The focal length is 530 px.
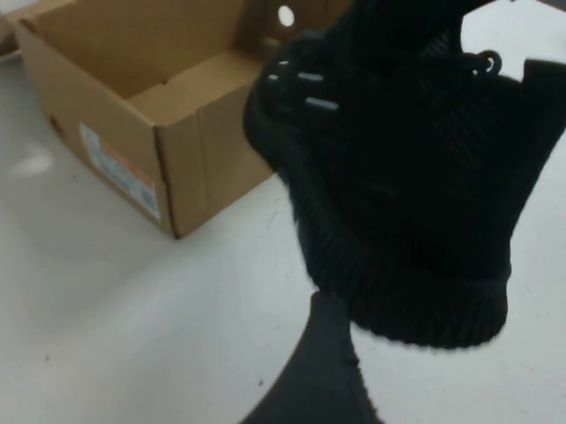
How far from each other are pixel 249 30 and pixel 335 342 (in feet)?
2.228

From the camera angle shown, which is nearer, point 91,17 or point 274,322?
point 274,322

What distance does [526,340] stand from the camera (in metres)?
0.428

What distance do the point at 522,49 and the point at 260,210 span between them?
0.460 m

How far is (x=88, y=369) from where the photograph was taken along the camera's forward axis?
40.4cm

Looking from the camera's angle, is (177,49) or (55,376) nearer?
(55,376)

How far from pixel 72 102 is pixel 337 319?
44.2cm

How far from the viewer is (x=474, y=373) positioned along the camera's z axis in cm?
40.9

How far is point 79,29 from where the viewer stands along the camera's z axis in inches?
21.11

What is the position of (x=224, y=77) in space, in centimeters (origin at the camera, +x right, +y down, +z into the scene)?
(-6.8, -18.1, 66.0)

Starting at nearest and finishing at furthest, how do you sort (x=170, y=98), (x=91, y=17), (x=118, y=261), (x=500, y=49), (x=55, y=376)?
(x=55, y=376)
(x=118, y=261)
(x=91, y=17)
(x=170, y=98)
(x=500, y=49)

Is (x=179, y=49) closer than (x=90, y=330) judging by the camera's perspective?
No

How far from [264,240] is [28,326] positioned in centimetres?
20.6

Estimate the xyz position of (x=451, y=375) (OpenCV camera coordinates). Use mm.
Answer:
(129, 114, 407)

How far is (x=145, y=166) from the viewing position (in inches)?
17.02

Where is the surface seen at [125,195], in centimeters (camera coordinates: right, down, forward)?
(-14.6, -2.7, 50.7)

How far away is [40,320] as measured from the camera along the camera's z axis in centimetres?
43.1

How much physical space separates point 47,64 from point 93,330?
0.236 meters

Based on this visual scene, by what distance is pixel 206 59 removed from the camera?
68.2cm

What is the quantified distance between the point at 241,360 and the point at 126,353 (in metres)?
0.088

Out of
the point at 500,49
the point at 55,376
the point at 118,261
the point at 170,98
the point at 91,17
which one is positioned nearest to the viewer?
the point at 55,376

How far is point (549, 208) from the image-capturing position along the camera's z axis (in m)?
0.527

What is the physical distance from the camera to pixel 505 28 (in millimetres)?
763
